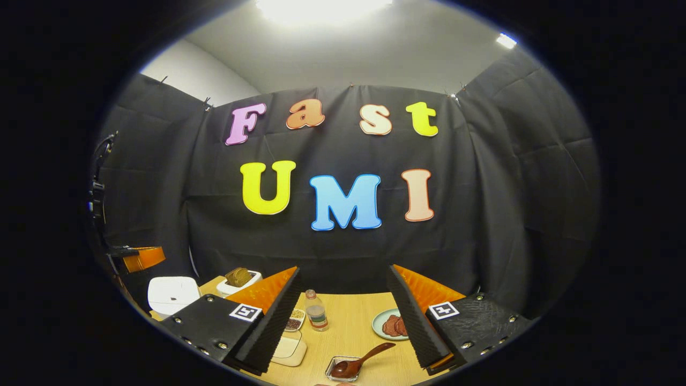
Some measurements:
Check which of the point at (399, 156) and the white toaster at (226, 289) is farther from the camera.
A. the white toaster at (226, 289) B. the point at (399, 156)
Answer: B
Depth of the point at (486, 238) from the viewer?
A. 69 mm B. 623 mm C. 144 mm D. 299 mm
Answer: B
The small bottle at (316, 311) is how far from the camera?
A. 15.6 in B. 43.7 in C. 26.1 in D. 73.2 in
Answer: A
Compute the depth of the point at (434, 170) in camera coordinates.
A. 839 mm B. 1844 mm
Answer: A
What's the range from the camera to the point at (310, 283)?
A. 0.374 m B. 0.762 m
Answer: B
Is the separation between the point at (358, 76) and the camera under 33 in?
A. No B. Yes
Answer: A
